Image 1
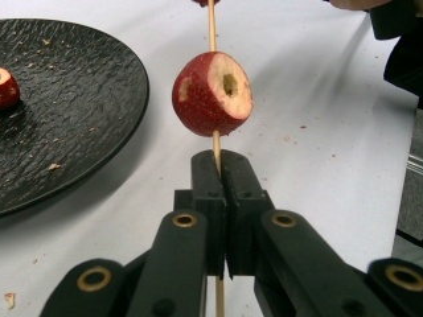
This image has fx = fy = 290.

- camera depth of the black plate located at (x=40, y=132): 18 centimeters
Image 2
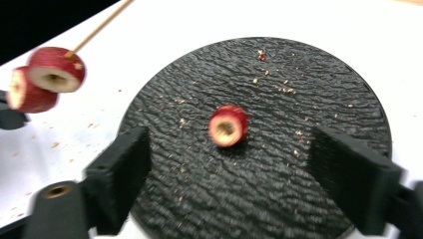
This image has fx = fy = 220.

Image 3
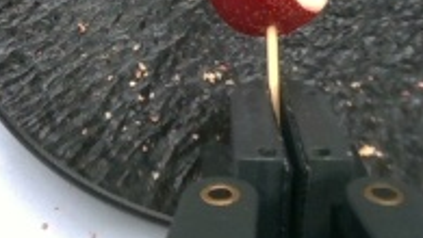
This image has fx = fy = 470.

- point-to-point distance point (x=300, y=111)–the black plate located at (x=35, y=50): 9 centimeters
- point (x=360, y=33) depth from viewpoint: 17 centimeters
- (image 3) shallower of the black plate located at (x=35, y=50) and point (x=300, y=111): Point (x=300, y=111)
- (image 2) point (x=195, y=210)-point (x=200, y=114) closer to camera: Point (x=195, y=210)
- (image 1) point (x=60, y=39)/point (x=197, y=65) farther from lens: Point (x=60, y=39)
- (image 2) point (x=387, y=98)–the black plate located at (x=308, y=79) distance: 6 centimeters
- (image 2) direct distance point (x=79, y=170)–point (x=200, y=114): 13 centimeters
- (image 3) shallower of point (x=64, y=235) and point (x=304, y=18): Point (x=304, y=18)
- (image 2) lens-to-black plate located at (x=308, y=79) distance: 19 centimeters
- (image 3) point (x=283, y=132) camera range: 9 centimeters
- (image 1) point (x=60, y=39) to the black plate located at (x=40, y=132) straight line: 11 centimeters
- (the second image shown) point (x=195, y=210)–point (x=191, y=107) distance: 10 centimeters
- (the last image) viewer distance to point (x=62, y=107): 14 centimeters
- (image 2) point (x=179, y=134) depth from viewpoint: 19 centimeters
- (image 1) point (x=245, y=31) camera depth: 33 centimeters
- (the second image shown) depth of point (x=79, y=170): 21 centimeters
